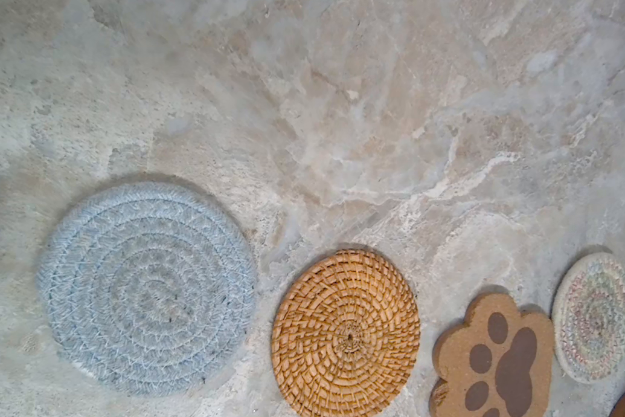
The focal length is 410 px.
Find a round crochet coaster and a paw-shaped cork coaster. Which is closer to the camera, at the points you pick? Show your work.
Round crochet coaster: pixel (148, 271), depth ≈ 20.8 cm
Paw-shaped cork coaster: pixel (490, 356), depth ≈ 30.3 cm
Comparison: 20.8 < 30.3
Closer to the camera: round crochet coaster
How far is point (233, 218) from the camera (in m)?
0.23
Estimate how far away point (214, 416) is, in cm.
23.1
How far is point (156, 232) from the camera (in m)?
0.21
